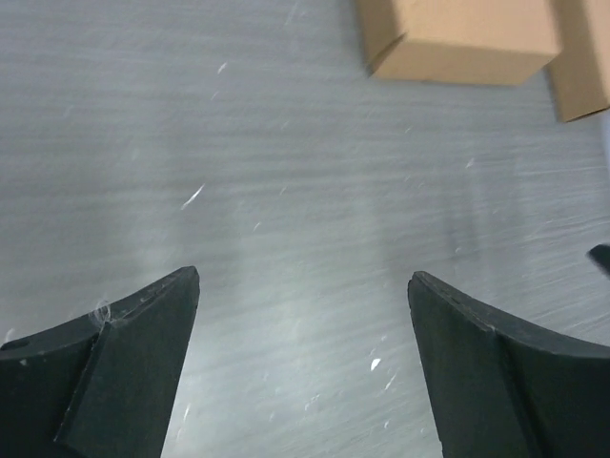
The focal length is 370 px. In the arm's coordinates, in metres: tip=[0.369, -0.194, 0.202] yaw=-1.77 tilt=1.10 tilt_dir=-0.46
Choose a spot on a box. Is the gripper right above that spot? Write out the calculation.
Box: pixel (475, 42)
Going straight down, the gripper lands at: (203, 280)
Error right in the image ≈ 0.257 m
Error up in the image ≈ 0.255 m
Image right, in the arm's axes = (cos(yaw), sin(yaw)) = (cos(-1.77), sin(-1.77)) = (-0.198, -0.980)
Image up, in the arm's axes = (-sin(yaw), cos(yaw)) = (0.980, -0.198)
Move = error right × image right + error up × image up = 0.257 × (-0.198, -0.980) + 0.255 × (0.980, -0.198) = (0.199, -0.302) m
Goal = tip + move = (0.369, -0.194) + (0.199, -0.302) = (0.568, -0.496) m
Distance to move = √(0.199² + (-0.302)²) = 0.362 m
Lined up (within 0.02 m)? 0.362 ≥ 0.02, so no
